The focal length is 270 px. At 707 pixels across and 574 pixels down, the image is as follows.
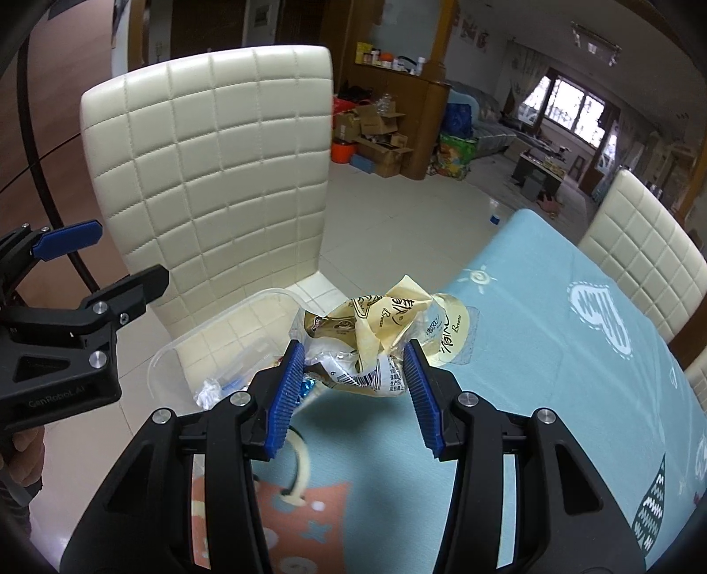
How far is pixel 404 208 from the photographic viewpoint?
5.937 ft

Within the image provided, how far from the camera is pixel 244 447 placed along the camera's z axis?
0.195 feet

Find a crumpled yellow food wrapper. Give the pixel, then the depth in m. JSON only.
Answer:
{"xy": [380, 327], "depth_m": 0.109}

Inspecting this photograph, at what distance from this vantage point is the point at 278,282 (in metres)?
0.60

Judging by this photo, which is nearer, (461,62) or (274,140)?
(274,140)

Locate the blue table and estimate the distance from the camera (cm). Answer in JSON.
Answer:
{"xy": [553, 353], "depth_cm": 22.4}

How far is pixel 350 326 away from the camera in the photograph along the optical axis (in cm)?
11.1

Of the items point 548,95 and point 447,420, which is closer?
point 447,420

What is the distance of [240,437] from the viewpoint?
6.1 cm

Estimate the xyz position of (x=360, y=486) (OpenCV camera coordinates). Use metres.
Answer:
(0.005, 0.129, 0.138)

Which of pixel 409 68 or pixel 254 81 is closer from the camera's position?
pixel 254 81

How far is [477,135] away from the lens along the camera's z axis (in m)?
2.49

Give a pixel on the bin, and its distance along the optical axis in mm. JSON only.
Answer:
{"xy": [221, 327], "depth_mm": 382}

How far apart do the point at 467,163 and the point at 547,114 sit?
148.95 inches

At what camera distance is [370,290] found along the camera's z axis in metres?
1.28

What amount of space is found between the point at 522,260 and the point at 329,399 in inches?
12.21

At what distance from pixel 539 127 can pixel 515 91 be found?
87.4 centimetres

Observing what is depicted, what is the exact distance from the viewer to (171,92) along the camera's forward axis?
22.7cm

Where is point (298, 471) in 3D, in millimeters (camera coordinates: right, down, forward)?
(-34, 119, 139)

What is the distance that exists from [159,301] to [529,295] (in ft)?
1.84
